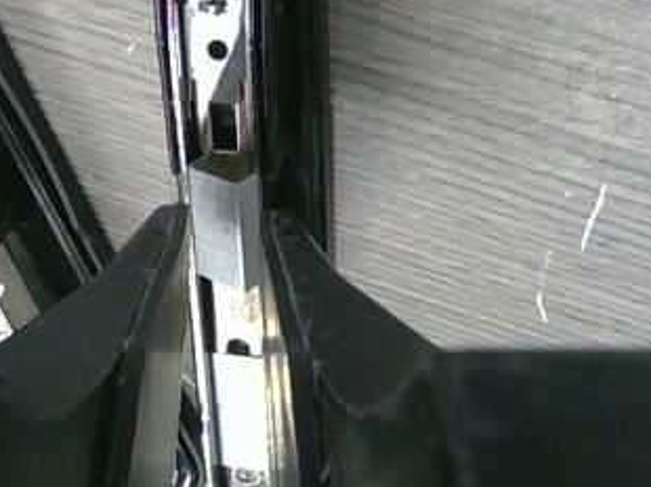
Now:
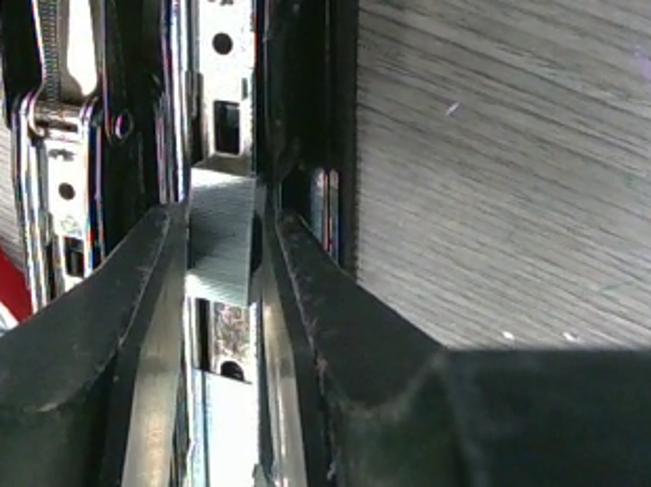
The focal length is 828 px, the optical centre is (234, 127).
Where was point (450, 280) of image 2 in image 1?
[159, 196]
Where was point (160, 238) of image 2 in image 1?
on the gripper
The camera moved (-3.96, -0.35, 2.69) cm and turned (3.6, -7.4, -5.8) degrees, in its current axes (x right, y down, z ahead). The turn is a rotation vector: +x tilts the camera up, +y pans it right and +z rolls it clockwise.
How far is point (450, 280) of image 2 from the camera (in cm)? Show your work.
Match in image 1: (159, 196)
Lens distortion: small
Corrected for the turn = (159, 196) rotated by (-3.6, 7.4, 5.8) degrees = (257, 246)
Parallax in x = 257 - 450 = -193 px
Pixels from centre = 257 - 234 = 23 px
Depth = (focal length * move right - pixels from centre * move ahead) / parallax = (828 * (-3.96) - 23 * 2.69) / (-193) = (-3278.88 - 61.87) / (-193) = -3340.75 / (-193) = 17.3 cm
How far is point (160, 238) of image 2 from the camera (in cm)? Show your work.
Match in image 1: it moves with the camera, so can't triangulate
Estimated depth ~ 12.6 cm
